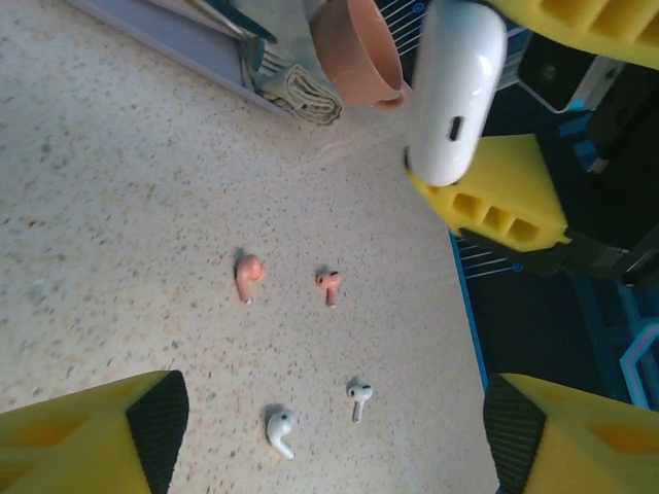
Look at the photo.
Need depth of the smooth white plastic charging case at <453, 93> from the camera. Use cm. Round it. 11 centimetres.
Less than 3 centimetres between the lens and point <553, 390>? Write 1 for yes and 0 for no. 0
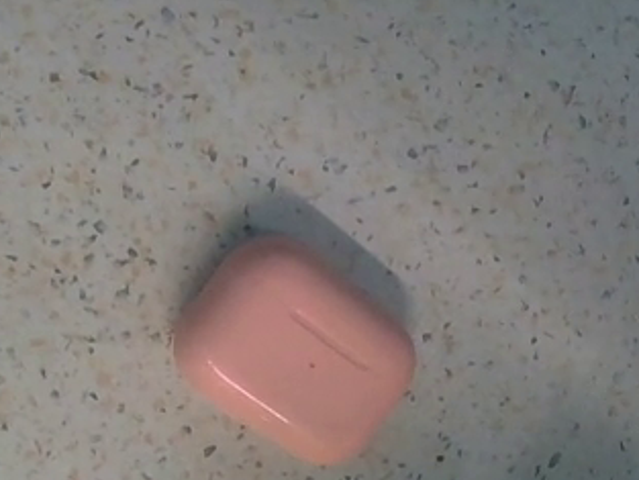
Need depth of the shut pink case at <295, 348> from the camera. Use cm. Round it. 19 centimetres.
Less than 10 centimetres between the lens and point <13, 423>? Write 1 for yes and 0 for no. 0
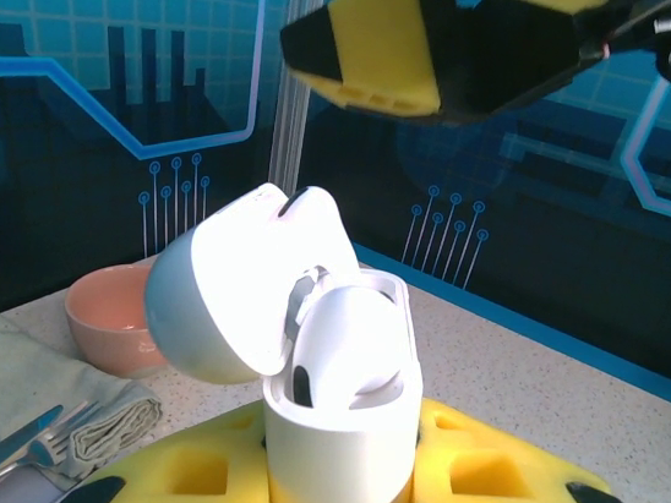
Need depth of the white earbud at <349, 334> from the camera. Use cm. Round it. 6 centimetres.
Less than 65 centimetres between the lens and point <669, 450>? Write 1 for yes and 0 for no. 1
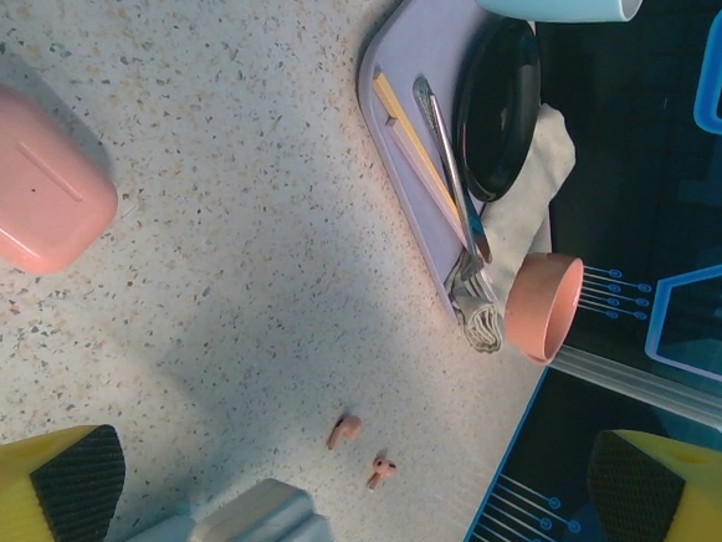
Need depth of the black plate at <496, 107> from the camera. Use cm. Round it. 41 centimetres.
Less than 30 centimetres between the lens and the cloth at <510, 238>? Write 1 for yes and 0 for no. 0
